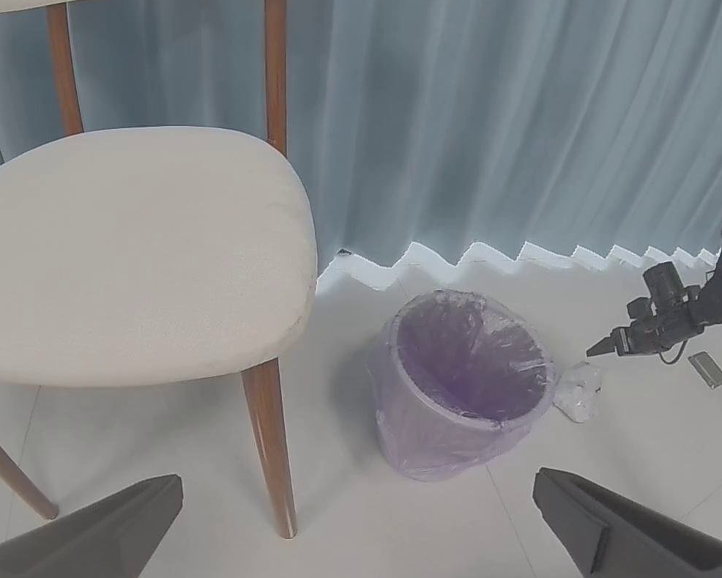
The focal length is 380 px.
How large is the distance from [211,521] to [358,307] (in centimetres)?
57.2

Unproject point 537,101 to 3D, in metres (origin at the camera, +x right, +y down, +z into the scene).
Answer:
(0.412, -0.437, 0.786)

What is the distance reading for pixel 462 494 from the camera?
0.592 m

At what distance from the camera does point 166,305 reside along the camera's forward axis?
0.221 m

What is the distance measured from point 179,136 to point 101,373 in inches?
13.26

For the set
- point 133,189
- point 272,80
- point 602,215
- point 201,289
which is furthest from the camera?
point 602,215

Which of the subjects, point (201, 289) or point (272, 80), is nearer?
point (201, 289)

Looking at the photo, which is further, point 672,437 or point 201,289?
point 672,437

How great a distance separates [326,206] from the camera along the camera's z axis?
2.733 feet

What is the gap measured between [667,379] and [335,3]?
3.648ft

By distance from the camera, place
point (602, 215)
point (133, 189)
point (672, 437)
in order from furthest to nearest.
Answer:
point (602, 215) > point (672, 437) > point (133, 189)

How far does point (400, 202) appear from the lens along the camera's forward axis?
880 millimetres

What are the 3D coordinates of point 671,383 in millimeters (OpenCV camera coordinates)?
(786, 236, 782)

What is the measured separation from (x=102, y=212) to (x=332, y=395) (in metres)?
0.558

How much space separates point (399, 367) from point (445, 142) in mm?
514

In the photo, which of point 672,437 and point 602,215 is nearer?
point 672,437

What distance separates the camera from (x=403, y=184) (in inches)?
33.32

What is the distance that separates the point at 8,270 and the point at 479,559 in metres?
0.696

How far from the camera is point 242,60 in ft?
1.852

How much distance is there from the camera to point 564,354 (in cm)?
84.5

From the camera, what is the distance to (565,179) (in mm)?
916

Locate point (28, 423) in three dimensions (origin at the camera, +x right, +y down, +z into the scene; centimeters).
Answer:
(-66.5, 27.0, 57.5)

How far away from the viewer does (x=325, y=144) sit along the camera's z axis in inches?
28.99
